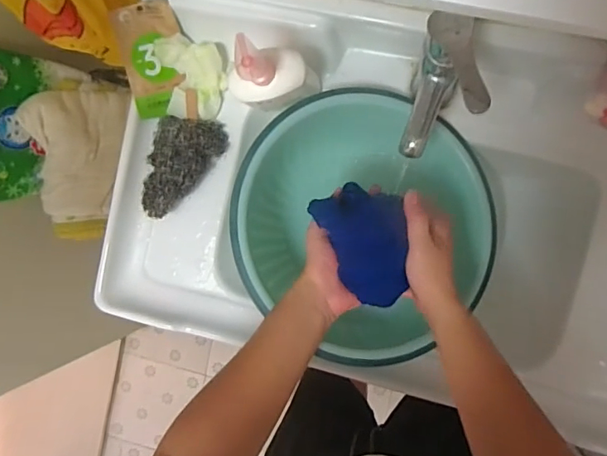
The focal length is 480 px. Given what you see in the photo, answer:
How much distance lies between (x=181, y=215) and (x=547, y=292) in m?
0.531

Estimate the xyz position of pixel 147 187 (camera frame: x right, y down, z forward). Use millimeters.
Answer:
(-221, -57, 677)

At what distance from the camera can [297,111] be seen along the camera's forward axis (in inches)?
23.12

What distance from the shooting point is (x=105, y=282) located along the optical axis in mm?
683

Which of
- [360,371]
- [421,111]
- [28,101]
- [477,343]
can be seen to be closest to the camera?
[477,343]

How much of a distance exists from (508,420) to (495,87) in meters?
0.423

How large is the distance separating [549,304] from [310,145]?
398mm

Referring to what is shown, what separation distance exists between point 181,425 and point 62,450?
1.471m

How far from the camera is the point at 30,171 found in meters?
0.865

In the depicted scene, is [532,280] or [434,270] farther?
[532,280]

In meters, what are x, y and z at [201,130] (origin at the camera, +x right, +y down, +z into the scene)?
(-0.142, -0.135, 0.665)

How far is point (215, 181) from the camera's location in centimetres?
69.2

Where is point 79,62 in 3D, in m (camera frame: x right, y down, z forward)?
(-0.424, -0.313, 0.909)

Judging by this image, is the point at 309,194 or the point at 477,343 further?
the point at 309,194

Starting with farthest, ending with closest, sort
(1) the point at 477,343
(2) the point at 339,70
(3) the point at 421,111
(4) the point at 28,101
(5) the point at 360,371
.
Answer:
(4) the point at 28,101 → (2) the point at 339,70 → (5) the point at 360,371 → (3) the point at 421,111 → (1) the point at 477,343

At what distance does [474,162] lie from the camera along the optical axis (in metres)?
0.638

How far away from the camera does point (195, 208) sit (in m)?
0.698

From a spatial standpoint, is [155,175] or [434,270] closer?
[434,270]

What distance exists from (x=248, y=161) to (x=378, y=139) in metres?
0.243

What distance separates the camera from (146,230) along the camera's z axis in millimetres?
696

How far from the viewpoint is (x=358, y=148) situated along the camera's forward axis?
2.386ft

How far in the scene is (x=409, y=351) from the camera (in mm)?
575

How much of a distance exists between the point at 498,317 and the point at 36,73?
2.832ft
